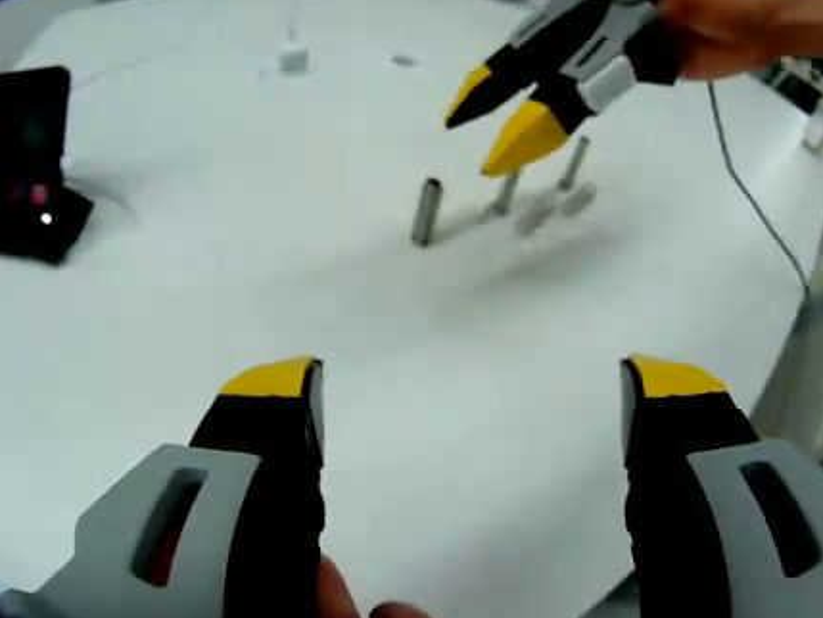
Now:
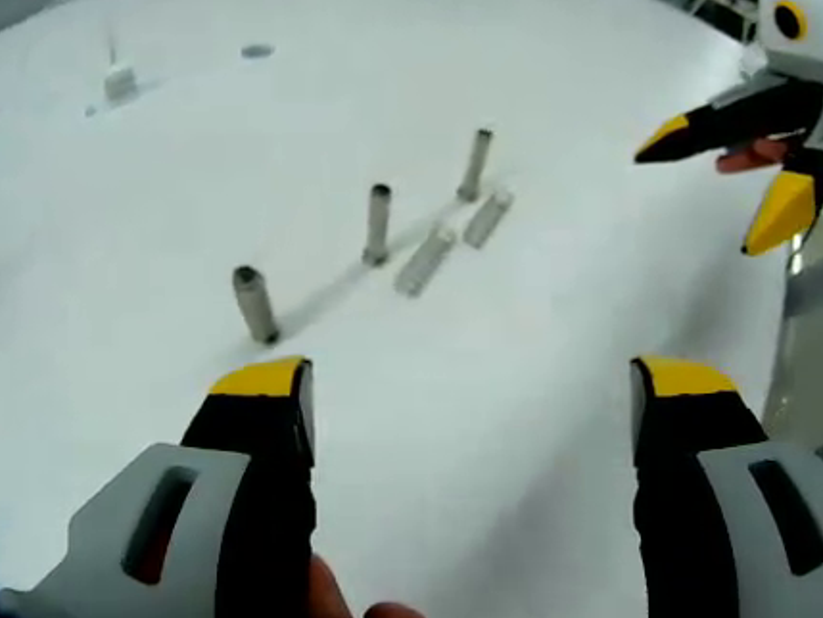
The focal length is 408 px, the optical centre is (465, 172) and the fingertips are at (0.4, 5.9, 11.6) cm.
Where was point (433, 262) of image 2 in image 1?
[537, 222]
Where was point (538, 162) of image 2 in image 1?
[627, 168]
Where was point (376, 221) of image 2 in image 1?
[506, 185]
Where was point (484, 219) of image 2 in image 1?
[574, 202]
